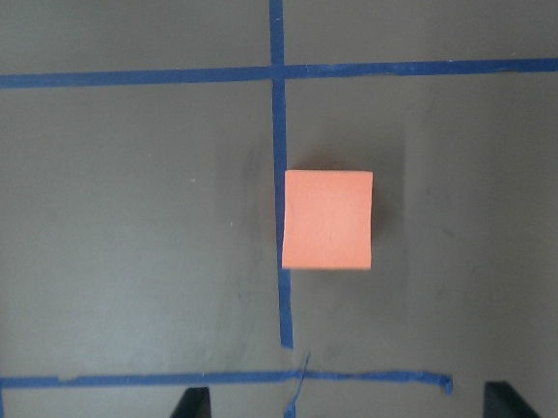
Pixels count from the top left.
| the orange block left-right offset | Left: 0.3 cm. |
